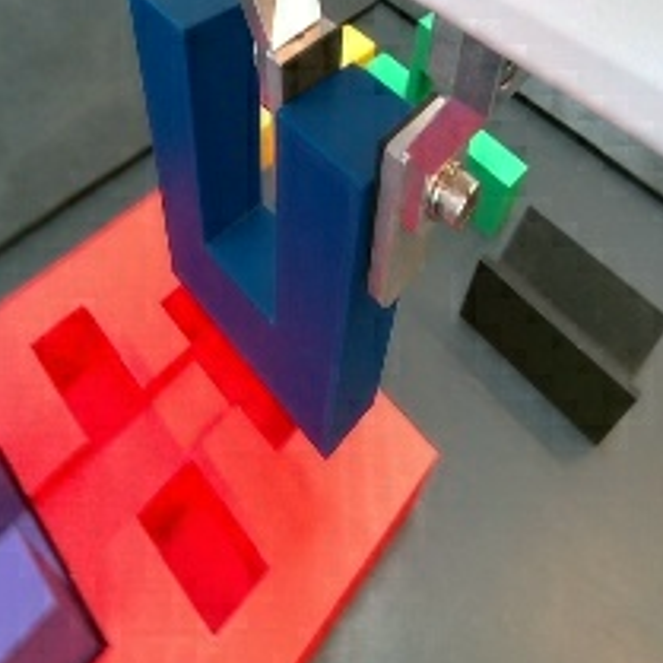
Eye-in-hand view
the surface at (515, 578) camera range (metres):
0.30
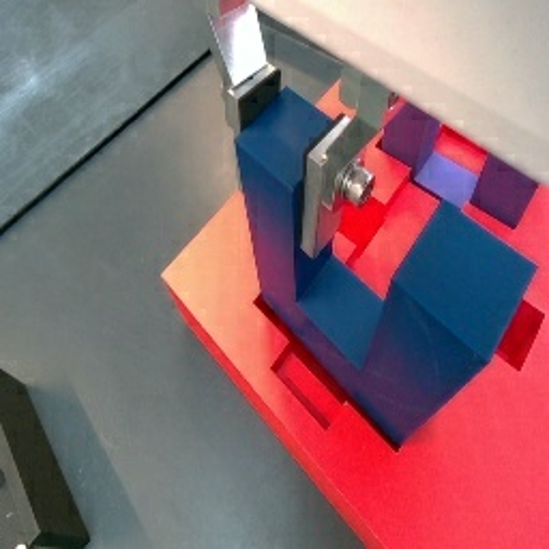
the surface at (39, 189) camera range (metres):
0.36
